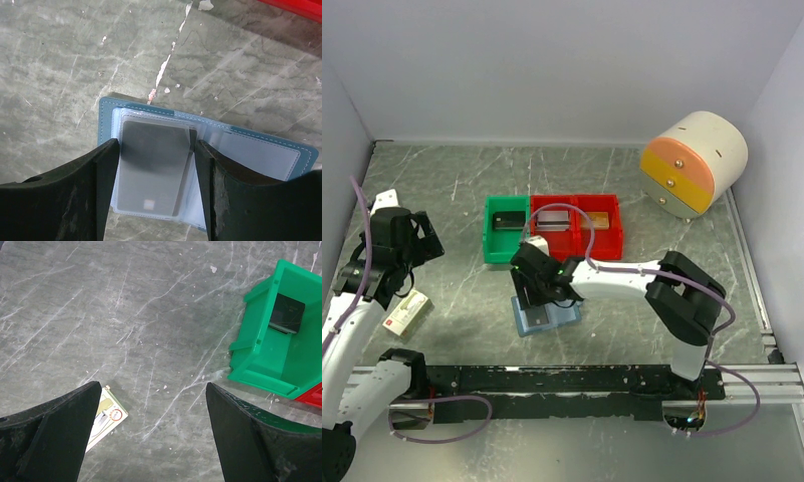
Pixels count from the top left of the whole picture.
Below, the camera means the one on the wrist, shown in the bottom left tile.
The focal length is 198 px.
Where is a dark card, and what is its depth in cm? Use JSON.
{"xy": [286, 314], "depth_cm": 33.8}
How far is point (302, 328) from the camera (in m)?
0.339
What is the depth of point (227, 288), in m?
0.346
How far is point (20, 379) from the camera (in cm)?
29.7
